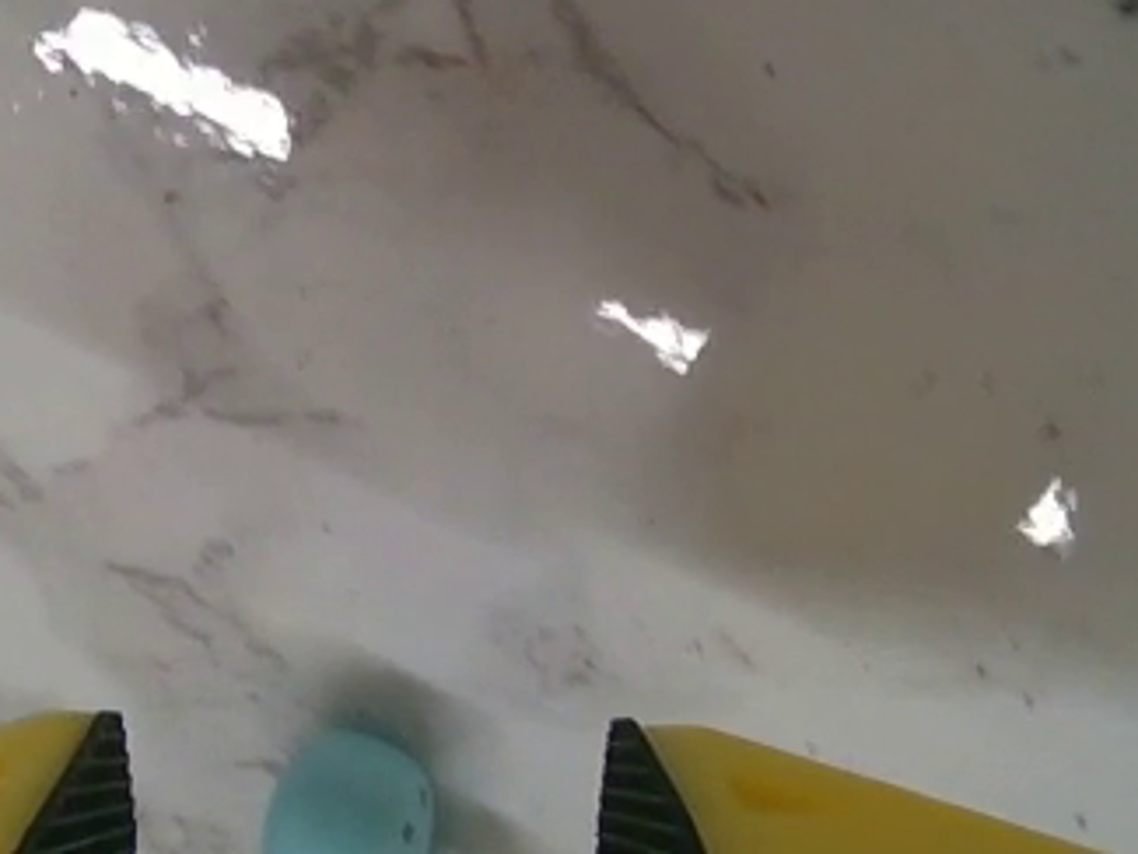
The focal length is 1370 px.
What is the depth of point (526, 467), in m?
0.105
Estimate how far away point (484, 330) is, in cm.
10.1
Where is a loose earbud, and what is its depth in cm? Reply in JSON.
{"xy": [351, 841], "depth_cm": 11.3}
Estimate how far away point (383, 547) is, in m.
0.112
